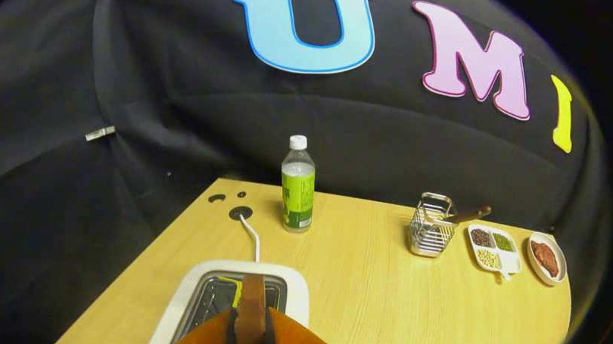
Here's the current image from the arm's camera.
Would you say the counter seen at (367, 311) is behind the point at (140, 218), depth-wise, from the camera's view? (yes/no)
No
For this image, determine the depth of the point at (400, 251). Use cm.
Approximately 45.0 centimetres
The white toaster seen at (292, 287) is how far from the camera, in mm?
Approximately 189 millimetres
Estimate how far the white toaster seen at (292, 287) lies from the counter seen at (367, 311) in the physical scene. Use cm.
Approximately 21.3 centimetres
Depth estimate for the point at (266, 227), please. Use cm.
Approximately 51.1 centimetres
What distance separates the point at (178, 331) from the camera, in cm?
Approximately 13.5 centimetres
